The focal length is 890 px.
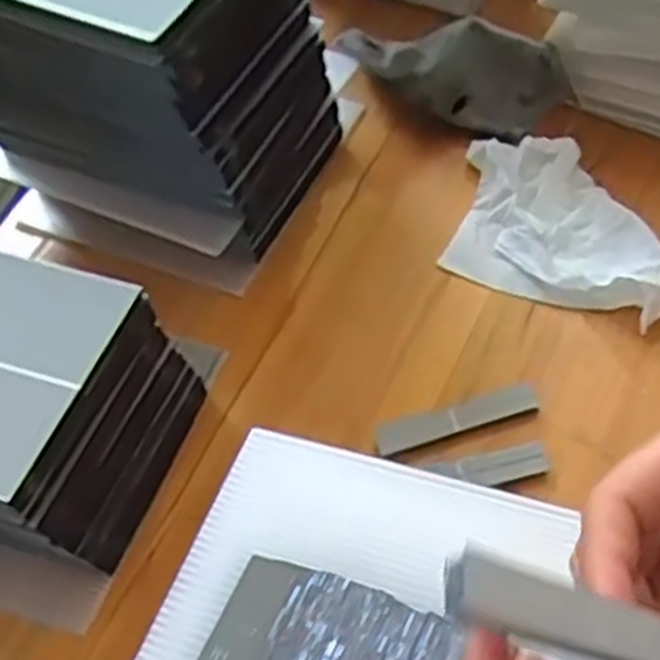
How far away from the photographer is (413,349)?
0.47 m

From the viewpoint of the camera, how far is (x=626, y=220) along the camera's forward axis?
481 mm

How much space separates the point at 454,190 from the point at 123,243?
7.57 inches

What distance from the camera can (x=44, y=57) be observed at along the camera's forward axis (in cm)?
44.3

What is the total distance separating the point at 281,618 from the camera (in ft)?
0.98

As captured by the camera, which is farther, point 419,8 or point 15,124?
point 419,8

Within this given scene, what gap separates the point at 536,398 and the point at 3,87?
31.2 centimetres

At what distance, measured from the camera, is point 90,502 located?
1.314 feet

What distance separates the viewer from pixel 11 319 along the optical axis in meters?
0.40

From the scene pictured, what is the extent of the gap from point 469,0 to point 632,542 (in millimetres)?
446

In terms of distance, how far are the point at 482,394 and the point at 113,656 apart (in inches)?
8.25

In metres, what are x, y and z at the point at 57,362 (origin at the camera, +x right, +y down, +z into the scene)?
(-0.109, 0.015, 0.380)

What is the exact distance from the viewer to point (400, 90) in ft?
1.77

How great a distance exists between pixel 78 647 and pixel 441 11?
0.45 meters

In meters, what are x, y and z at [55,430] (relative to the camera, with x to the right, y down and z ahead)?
(-0.107, 0.041, 0.364)

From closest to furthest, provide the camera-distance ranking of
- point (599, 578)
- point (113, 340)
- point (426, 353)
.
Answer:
1. point (599, 578)
2. point (113, 340)
3. point (426, 353)

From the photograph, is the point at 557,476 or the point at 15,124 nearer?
the point at 557,476

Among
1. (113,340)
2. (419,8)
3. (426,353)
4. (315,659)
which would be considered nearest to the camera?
(315,659)

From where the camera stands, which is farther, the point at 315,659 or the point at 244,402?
the point at 244,402

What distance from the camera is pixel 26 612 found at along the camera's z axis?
0.42 metres

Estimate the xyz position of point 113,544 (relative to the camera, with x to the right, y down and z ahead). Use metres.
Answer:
(-0.097, 0.098, 0.409)

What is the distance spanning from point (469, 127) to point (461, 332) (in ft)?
0.47

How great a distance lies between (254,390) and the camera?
47.1 centimetres
